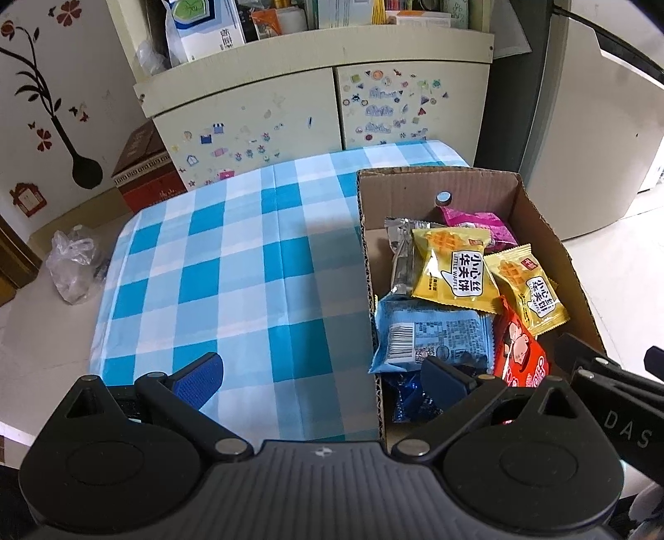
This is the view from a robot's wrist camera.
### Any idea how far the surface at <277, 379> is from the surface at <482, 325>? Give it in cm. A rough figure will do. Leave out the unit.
18

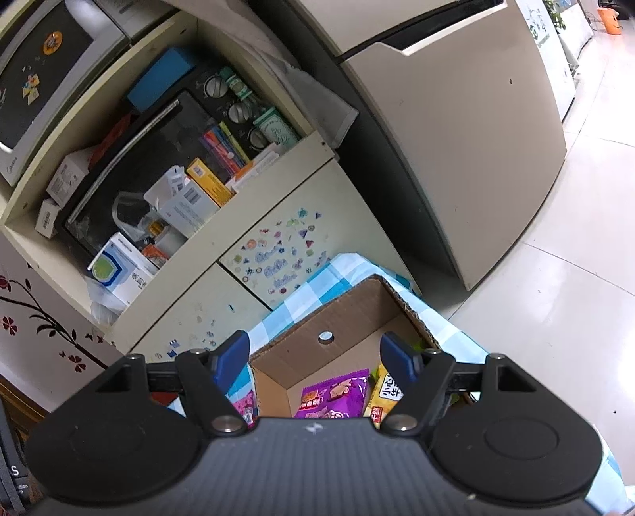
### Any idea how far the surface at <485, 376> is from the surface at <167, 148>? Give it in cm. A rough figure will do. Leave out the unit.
56

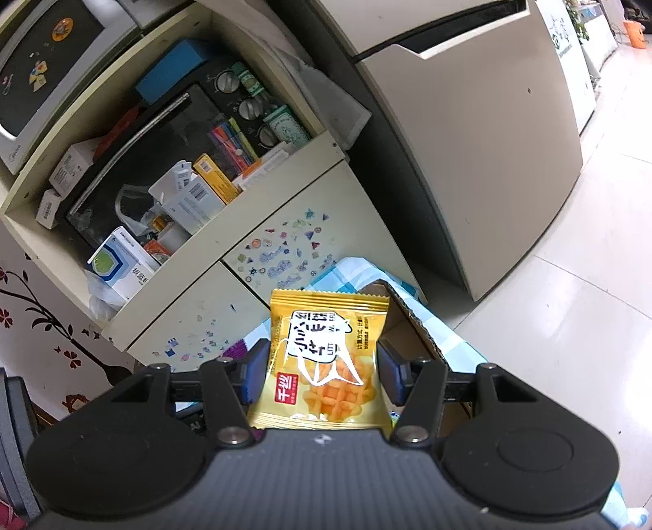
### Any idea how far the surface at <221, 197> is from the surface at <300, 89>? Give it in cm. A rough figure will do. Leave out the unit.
22

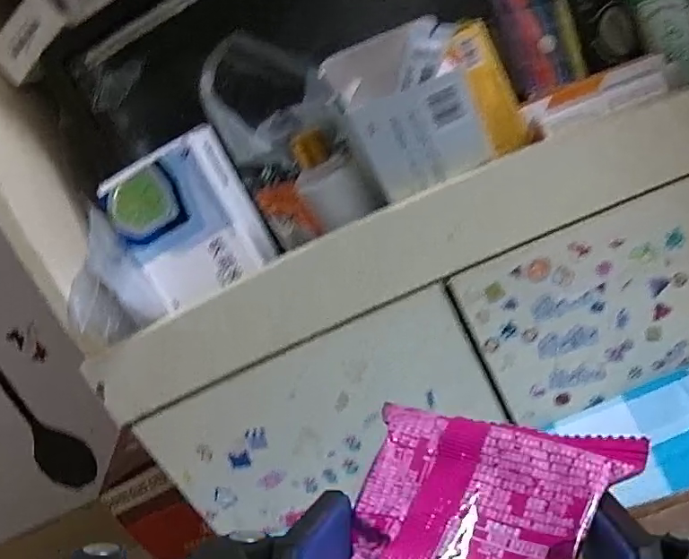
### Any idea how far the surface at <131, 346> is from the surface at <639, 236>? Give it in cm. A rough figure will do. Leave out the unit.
36

